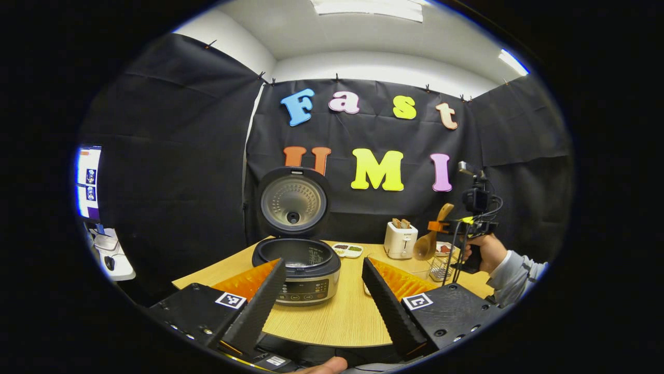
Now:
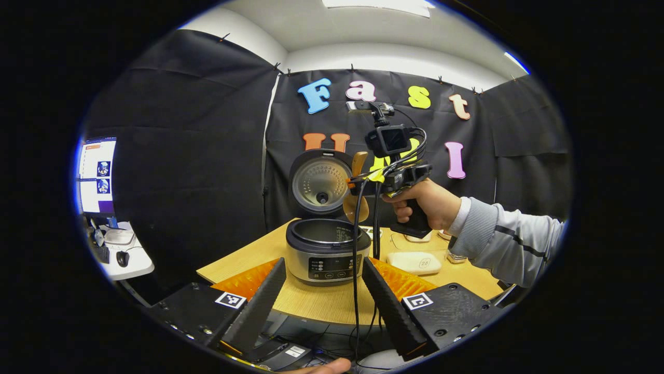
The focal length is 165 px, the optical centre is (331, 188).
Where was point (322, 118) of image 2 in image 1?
[303, 131]
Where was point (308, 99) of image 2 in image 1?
[291, 110]
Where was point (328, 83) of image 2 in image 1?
[311, 94]
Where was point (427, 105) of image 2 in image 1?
[413, 115]
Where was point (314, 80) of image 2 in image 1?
[297, 90]
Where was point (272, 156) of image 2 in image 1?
[252, 170]
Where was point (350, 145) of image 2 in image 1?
[332, 159]
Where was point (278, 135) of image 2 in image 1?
[259, 148]
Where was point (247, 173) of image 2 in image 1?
[226, 186]
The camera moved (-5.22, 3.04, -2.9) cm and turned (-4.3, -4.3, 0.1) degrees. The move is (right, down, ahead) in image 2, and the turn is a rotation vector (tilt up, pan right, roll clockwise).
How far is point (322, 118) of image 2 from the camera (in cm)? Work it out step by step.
Match in image 1: (303, 131)
Lens distortion: too large to triangulate
Depth ~ 108.8 cm
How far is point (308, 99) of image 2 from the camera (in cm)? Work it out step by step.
Match in image 1: (291, 110)
Lens distortion: too large to triangulate
Depth ~ 109.2 cm
